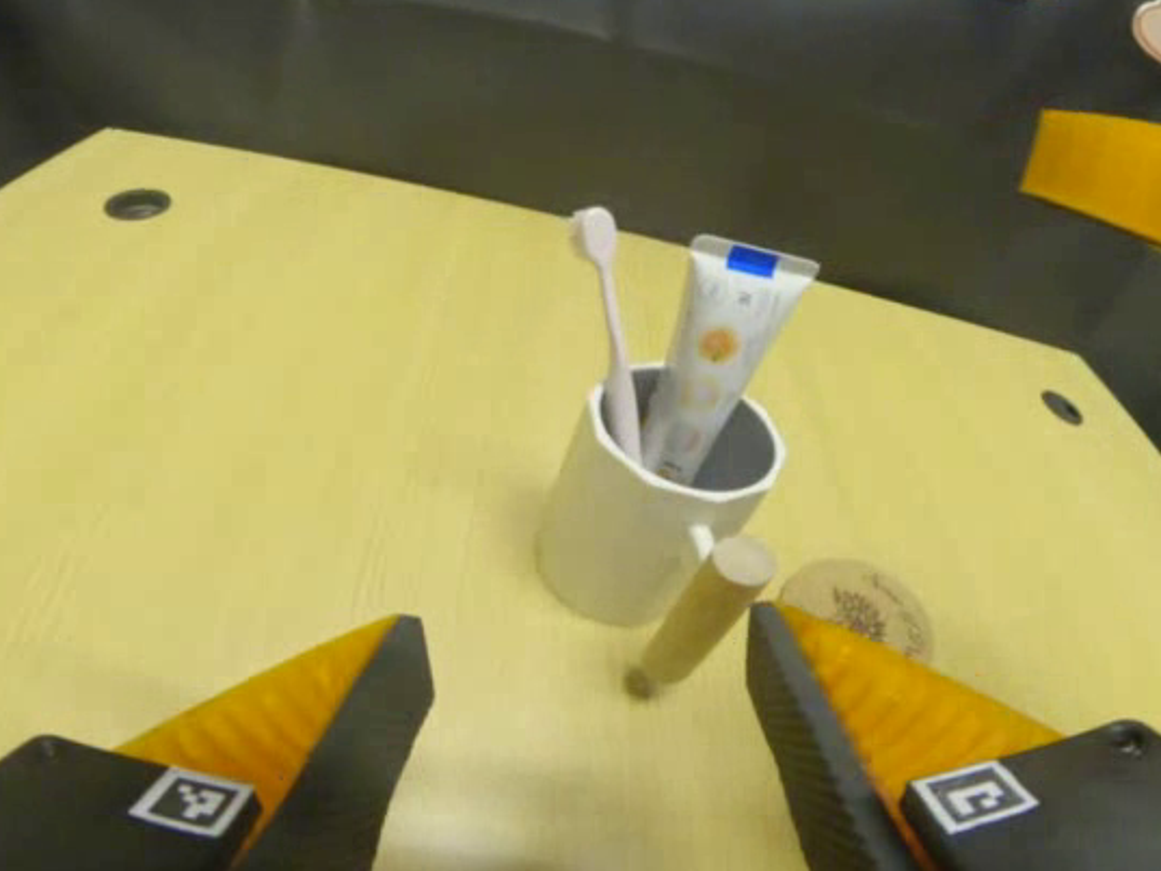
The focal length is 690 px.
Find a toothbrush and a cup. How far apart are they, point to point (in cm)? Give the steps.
Toothbrush: at (589, 230), depth ≈ 25.8 cm
Cup: at (628, 526), depth ≈ 26.8 cm
Difference in the image plane ≈ 13.3 cm
Depth difference = 26.8 - 25.8 = 1.0 cm
Straight-line distance = √(difference in the image plane² + depth difference²) = √(13.3² + 1.0²) = 13.3 cm
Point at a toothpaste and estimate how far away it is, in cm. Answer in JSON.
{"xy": [742, 277], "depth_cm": 24.8}
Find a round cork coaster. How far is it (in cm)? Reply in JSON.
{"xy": [839, 591], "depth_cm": 35.9}
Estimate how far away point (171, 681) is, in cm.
21.2
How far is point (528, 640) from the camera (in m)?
0.287
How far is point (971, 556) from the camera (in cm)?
41.3
